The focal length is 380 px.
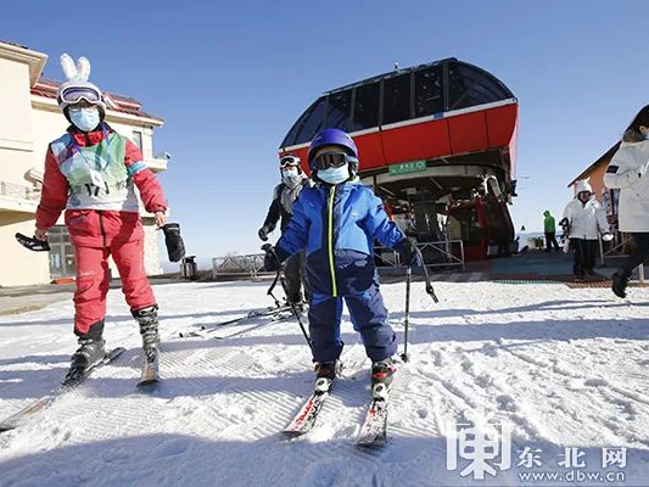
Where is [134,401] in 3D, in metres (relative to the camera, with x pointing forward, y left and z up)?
(2.17, 1.07, -0.89)

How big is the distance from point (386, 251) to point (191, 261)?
343 inches

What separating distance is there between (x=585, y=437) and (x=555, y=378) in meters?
0.65

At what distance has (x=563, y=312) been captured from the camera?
3.62 meters

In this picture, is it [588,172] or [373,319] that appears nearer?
[373,319]

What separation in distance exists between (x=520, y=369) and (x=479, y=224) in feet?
34.9

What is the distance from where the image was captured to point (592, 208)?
625cm

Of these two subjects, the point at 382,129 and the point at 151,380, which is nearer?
the point at 151,380

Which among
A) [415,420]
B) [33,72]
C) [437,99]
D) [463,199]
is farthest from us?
[33,72]

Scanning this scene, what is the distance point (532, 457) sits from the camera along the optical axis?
1353 mm

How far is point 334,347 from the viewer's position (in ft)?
7.26

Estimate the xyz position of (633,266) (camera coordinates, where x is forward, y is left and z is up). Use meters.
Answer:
(3.82, -3.22, -0.23)

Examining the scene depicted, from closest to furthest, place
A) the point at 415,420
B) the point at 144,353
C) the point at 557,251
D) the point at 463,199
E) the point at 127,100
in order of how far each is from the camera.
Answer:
1. the point at 415,420
2. the point at 144,353
3. the point at 463,199
4. the point at 557,251
5. the point at 127,100

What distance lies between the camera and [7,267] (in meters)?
18.4

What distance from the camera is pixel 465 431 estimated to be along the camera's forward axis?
155 cm

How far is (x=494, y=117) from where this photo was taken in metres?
7.80

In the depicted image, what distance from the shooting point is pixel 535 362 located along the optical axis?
7.53ft

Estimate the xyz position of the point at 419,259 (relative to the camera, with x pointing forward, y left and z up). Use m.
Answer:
(2.32, -0.59, -0.10)

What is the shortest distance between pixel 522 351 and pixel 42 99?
2602 cm

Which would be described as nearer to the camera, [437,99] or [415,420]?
[415,420]

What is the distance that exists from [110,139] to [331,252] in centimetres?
188

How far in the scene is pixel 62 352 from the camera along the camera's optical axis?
348cm

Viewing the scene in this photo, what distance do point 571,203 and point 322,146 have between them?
6059 millimetres
